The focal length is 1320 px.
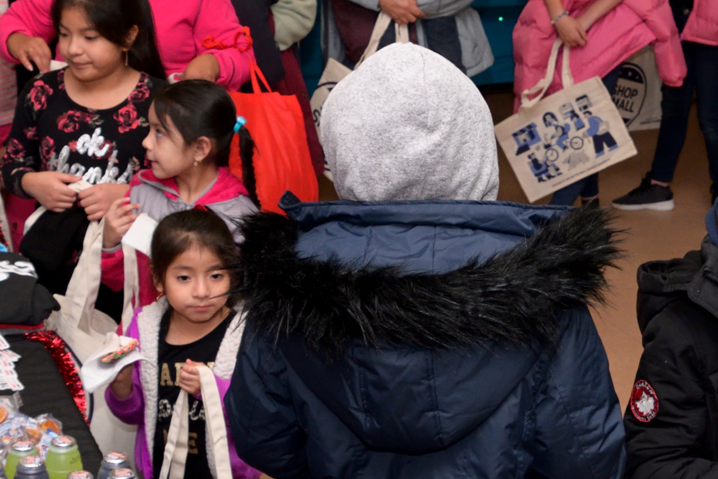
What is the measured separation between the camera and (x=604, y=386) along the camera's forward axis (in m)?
1.79

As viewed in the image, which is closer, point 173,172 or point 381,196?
point 381,196

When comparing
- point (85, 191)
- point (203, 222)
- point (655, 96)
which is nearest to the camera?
point (203, 222)

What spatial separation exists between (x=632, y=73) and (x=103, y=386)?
181 inches

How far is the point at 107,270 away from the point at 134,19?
0.64m

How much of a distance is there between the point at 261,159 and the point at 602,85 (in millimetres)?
1884

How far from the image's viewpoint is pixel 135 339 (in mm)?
2512

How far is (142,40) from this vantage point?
3359 millimetres

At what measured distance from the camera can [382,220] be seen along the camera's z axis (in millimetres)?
1761

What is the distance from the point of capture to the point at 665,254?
16.4 ft

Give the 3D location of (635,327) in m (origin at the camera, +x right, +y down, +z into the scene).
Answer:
(0.93, 0.30, 4.39)

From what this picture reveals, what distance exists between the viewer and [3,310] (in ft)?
8.77

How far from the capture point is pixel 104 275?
3122 mm

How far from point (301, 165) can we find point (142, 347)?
1.01 metres

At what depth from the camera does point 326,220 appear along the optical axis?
1809mm

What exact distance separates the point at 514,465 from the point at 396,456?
0.16 meters

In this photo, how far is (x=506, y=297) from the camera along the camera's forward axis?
1.66 meters

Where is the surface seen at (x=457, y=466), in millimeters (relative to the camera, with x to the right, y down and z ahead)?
(133, 305, 1785)

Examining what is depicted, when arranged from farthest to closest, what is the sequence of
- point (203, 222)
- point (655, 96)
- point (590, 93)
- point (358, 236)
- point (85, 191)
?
point (655, 96)
point (590, 93)
point (85, 191)
point (203, 222)
point (358, 236)

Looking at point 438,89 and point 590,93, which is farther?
point 590,93

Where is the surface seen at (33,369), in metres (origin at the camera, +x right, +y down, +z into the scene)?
(-0.61, 0.24, 2.51)

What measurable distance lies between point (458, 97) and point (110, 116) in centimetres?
159

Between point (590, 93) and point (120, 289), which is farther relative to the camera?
point (590, 93)
